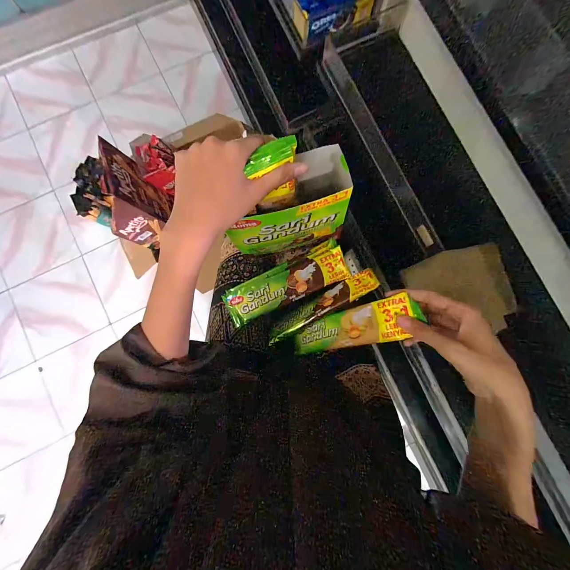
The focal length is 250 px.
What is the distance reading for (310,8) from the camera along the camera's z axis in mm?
462

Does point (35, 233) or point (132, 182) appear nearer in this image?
point (132, 182)

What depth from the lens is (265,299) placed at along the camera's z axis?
376 mm

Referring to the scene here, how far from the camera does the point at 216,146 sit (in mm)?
238

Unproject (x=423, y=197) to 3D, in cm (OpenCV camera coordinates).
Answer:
(29.7, -18.8, 54.7)

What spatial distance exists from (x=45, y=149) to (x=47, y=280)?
0.53 meters

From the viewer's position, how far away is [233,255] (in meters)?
0.45

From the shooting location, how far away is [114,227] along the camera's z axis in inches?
20.95

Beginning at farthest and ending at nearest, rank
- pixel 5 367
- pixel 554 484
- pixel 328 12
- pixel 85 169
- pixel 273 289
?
pixel 5 367, pixel 85 169, pixel 328 12, pixel 554 484, pixel 273 289

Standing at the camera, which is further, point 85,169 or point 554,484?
point 85,169

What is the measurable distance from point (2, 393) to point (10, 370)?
3.13 inches

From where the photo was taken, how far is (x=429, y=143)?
52.1 cm

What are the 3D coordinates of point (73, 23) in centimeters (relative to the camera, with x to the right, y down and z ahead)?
(-89.3, -110.8, 107.8)

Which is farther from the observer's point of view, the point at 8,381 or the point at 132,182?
the point at 8,381

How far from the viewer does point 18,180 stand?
1.05 meters

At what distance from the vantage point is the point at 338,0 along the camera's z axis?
47.0 cm

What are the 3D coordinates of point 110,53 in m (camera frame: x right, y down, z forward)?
(-0.748, -0.994, 1.094)

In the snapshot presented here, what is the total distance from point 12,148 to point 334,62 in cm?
130.6

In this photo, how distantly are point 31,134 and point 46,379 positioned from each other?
0.97m

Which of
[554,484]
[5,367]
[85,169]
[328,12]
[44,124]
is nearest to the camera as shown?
[554,484]

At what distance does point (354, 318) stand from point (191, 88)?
4.177ft

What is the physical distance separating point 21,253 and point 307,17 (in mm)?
1228

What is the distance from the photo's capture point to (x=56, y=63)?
1.07 meters
